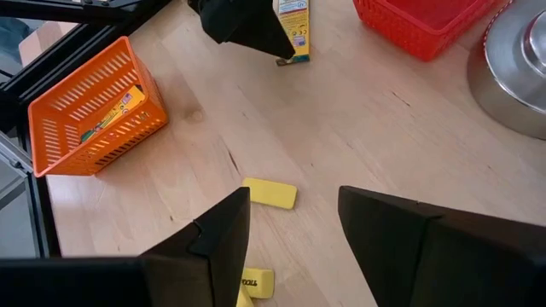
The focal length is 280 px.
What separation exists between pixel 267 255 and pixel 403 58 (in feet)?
0.748

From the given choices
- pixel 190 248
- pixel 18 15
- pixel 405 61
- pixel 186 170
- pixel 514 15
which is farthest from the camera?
pixel 18 15

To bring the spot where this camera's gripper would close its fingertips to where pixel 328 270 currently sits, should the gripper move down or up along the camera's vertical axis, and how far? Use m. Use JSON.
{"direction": "down", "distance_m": 0.078}

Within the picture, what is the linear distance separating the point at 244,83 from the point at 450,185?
0.227 metres

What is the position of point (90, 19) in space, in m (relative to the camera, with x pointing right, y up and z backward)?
(-0.249, 0.184, -0.378)

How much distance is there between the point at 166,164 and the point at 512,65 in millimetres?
329

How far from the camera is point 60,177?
1.198 ft

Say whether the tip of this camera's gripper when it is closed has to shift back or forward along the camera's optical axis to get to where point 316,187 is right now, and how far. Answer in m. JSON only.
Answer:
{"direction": "forward", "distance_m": 0.145}

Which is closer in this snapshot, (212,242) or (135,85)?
(212,242)

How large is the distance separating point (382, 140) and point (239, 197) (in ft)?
0.632

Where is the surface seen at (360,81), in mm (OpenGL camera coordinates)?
(88, 72, -276)

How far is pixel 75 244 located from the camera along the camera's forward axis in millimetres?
320

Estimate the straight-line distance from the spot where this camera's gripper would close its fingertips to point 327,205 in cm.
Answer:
14.5

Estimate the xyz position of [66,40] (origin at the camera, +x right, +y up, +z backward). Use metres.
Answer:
(-0.323, 0.177, -0.433)

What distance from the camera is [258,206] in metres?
0.265

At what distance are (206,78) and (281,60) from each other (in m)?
0.096

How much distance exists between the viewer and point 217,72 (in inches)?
13.36

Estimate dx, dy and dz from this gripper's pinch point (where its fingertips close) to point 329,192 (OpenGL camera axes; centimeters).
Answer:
(4.1, -1.6, -14.0)

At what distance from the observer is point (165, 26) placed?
401 mm

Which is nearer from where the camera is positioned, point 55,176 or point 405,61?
point 405,61

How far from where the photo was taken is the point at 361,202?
0.086m

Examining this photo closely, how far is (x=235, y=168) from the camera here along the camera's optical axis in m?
0.287

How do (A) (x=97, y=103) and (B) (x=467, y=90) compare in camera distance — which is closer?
(B) (x=467, y=90)

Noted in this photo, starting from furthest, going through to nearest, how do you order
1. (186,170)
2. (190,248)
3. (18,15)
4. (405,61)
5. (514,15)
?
(18,15) → (186,170) → (405,61) → (514,15) → (190,248)

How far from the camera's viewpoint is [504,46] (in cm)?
21.2

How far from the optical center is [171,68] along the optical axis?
1.205 feet

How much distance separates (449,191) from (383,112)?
8.7 cm
